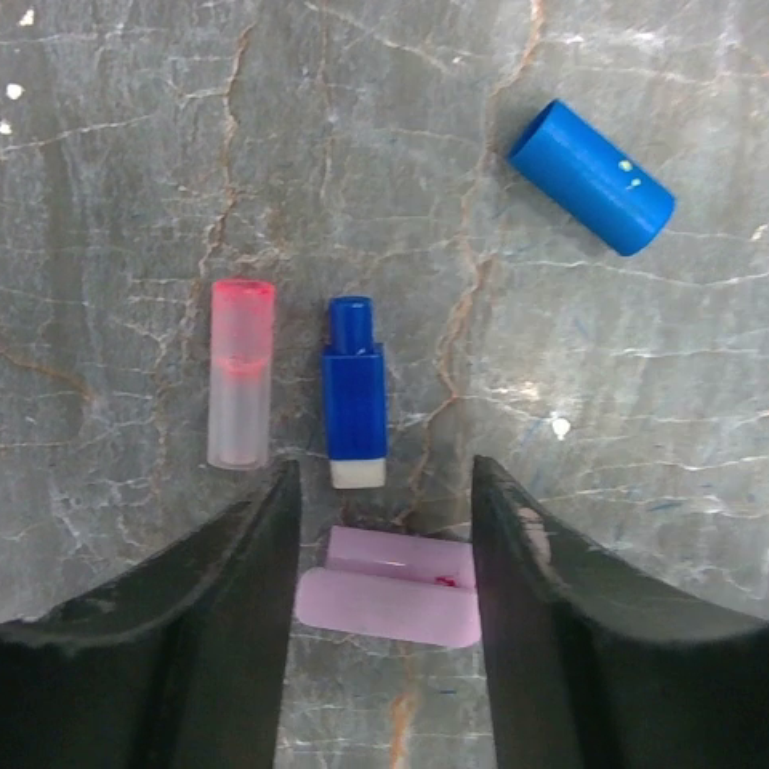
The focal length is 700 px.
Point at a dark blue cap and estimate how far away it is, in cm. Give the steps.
Position in the image: (583, 172)
Opposite edges: (529, 127), (657, 233)
Size in pixels = √((657 - 529)² + (233 - 127)²) = 166 px
True size ≈ 3.2 cm
Depth = focal length · true size / size in pixels = 700 · 3.2 / 166 = 13.5 cm
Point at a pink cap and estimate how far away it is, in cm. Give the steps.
Position in the image: (244, 297)
Opposite edges: (236, 469), (244, 280)
Size in pixels = √((244 - 236)² + (469 - 280)²) = 189 px
True size ≈ 4.1 cm
Depth = focal length · true size / size in pixels = 700 · 4.1 / 189 = 15.2 cm
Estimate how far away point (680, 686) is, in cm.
4.8
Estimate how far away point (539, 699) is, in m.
0.080
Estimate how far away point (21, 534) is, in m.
0.161
